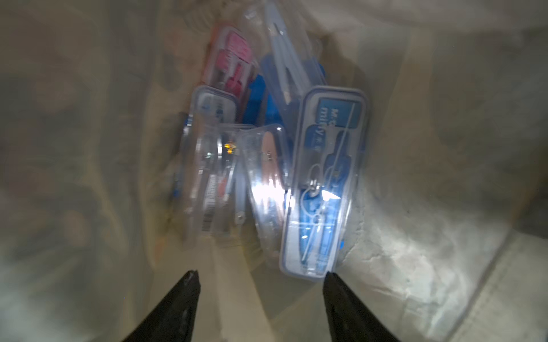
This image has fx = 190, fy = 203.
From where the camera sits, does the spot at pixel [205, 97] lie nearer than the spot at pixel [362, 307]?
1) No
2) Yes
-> 1
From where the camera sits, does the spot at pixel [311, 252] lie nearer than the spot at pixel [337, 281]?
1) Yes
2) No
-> 2
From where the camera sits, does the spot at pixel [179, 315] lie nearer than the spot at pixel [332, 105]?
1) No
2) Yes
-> 2
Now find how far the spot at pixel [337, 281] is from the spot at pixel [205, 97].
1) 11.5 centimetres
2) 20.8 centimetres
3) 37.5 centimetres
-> 2
